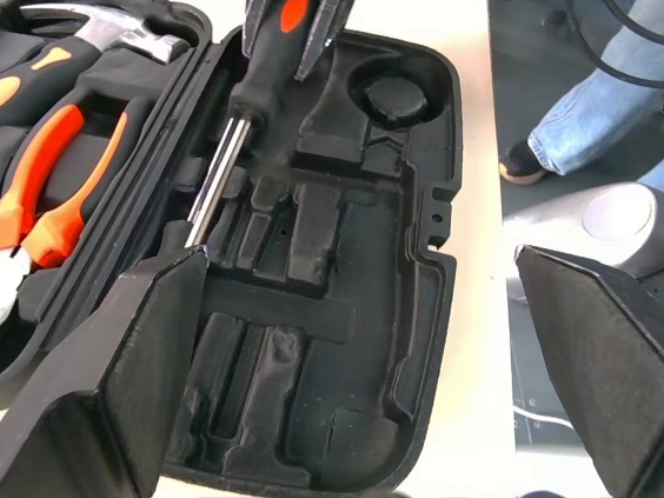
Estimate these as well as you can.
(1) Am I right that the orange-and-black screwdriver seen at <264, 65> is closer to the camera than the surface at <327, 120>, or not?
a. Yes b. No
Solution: a
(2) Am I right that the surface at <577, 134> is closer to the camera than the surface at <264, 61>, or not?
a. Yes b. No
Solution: b
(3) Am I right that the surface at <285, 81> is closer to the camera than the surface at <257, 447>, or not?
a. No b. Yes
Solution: a
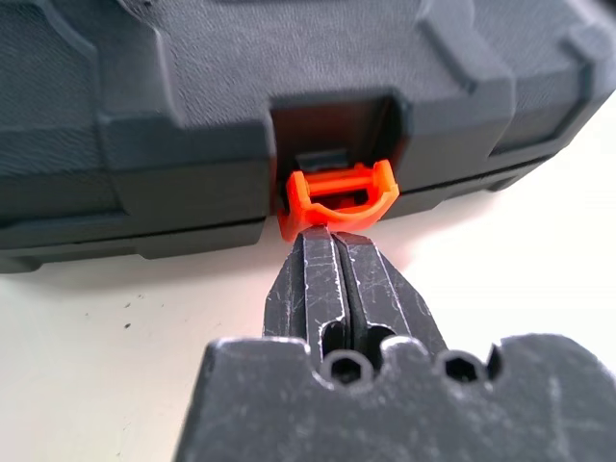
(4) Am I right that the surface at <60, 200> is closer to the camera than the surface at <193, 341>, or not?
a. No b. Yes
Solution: b
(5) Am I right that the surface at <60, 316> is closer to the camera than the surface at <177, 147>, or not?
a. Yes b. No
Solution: b
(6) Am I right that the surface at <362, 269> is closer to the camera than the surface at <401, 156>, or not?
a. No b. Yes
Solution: b
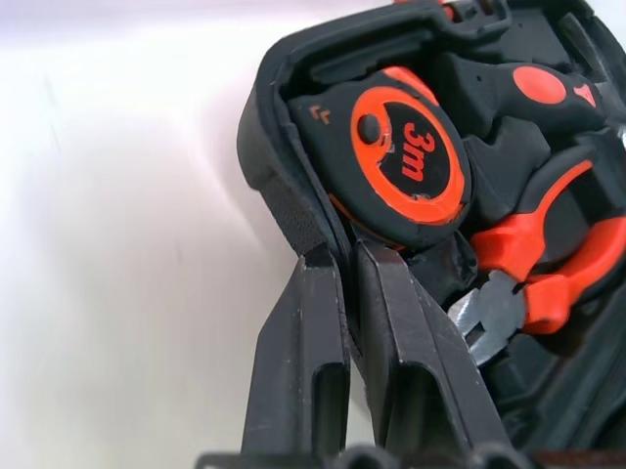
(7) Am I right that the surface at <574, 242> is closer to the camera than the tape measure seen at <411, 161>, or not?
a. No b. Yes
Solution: a
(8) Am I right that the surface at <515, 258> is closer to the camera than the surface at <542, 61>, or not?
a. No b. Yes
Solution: b
